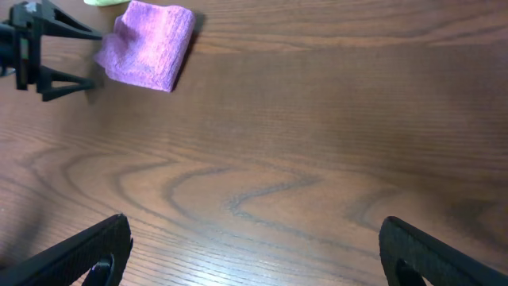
For the TCP to reach the purple cloth located at <140, 56>, what translation is needed in the TCP frame? No need to be exact. Write numbers in words.
=> nineteen centimetres to the left; two centimetres up; thirty-seven centimetres forward
